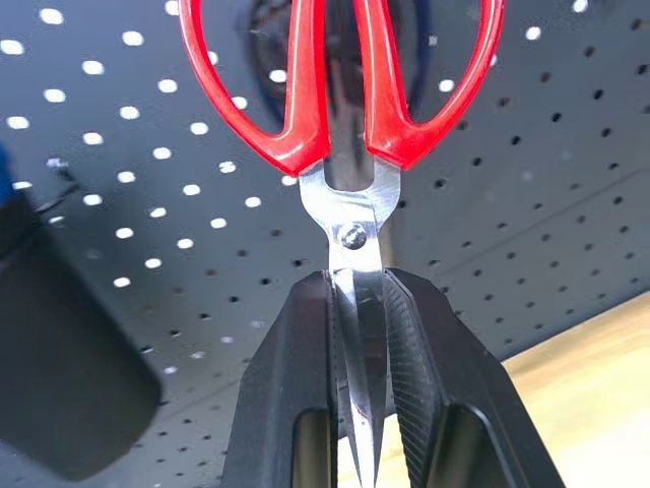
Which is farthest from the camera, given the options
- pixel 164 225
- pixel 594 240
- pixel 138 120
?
pixel 594 240

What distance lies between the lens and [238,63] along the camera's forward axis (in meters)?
0.18

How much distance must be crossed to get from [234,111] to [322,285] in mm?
46

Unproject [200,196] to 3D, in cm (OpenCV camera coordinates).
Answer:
(-6.4, -2.5, 20.8)

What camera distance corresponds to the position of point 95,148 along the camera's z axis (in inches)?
7.49

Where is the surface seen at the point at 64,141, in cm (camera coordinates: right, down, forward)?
(-12.3, -4.9, 18.8)

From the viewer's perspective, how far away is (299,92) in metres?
0.09

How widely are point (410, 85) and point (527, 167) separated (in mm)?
86

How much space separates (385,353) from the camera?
0.10m

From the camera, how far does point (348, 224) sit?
0.10 meters

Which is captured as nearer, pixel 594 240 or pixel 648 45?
pixel 648 45

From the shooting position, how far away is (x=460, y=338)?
0.07m

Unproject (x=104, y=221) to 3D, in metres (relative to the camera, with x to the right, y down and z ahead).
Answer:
(-0.116, -0.013, 0.208)

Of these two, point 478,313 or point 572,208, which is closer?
point 572,208

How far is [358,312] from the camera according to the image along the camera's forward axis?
0.10 metres

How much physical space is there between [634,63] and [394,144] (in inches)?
7.50

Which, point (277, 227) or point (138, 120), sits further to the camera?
point (277, 227)

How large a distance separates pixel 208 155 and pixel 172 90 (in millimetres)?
33

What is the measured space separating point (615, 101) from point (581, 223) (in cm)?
7.4

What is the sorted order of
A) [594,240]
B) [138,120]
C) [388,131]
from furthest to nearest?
[594,240] > [138,120] > [388,131]

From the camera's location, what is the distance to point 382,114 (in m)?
0.09

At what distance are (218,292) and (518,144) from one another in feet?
0.62

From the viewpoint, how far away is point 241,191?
0.685 feet
